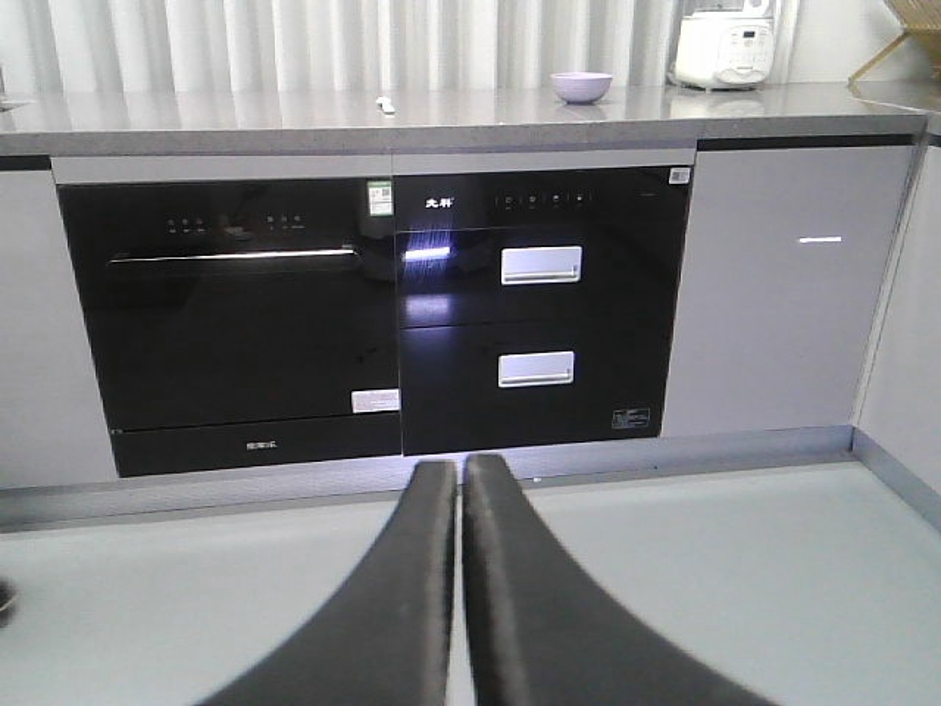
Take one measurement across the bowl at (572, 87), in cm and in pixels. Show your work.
Real size ≈ 11.3 cm
Edges: (553, 87), (607, 87)
Size in the image = 607 - 553 = 54 px
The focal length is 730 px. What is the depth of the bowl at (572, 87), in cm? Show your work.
Depth = focal length * real size / size in the image = 730 * 11.3 / 54 = 152.8 cm
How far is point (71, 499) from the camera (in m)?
1.522
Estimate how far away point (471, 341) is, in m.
1.499
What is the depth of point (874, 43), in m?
1.966
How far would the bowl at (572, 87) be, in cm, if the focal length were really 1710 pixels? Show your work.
Depth = focal length * real size / size in the image = 1710 * 11.3 / 54 = 357.8 cm
